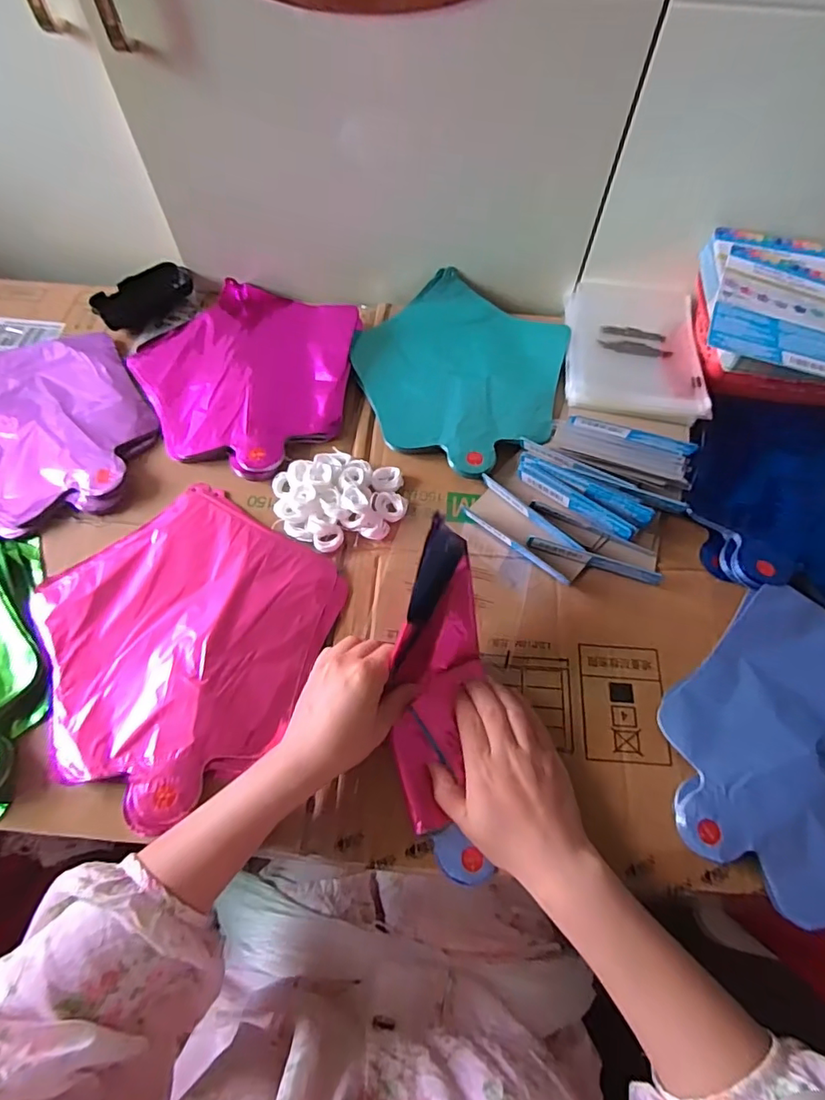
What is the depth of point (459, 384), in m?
0.55
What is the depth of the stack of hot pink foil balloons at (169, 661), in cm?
42.8
